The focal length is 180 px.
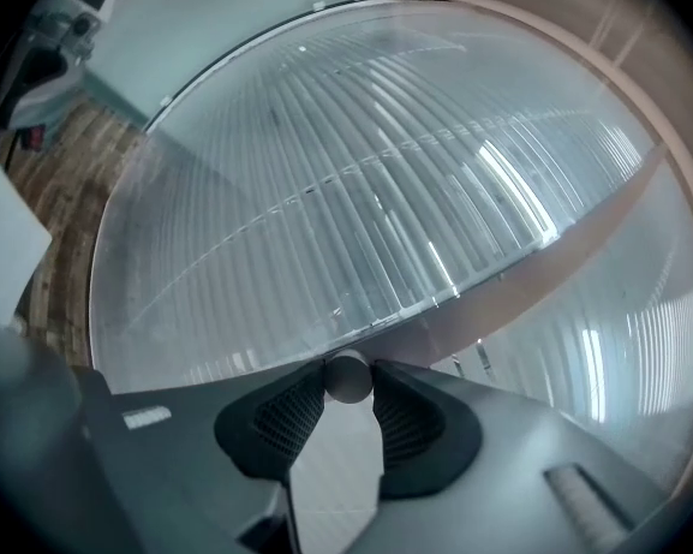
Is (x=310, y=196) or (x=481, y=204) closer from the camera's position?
(x=481, y=204)

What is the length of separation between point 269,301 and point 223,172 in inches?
8.59

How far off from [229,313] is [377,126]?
9.99 inches

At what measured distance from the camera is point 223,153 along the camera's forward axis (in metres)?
0.23

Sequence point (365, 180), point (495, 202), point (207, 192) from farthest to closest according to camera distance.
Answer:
point (207, 192)
point (365, 180)
point (495, 202)

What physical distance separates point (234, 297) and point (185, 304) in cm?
9.6

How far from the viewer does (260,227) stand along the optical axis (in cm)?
17.5

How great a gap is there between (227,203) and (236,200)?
15 millimetres

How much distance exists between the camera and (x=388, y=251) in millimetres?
135

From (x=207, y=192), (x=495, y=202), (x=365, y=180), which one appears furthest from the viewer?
(x=207, y=192)

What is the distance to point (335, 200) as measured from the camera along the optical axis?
0.517 feet

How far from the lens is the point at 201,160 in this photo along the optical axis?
249 mm

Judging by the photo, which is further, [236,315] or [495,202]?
[236,315]

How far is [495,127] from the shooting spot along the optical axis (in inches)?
5.14

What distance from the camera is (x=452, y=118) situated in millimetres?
146

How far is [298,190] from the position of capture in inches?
6.76

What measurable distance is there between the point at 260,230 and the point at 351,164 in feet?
0.37

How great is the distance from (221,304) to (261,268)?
61mm

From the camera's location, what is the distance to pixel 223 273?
0.17 m

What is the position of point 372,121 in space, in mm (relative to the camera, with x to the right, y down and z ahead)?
(29, -180, 170)

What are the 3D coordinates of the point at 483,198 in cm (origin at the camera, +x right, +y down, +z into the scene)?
(11.0, -6.3, 11.7)

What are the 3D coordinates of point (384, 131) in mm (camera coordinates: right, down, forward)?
(41, -159, 163)

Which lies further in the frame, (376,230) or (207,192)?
(207,192)
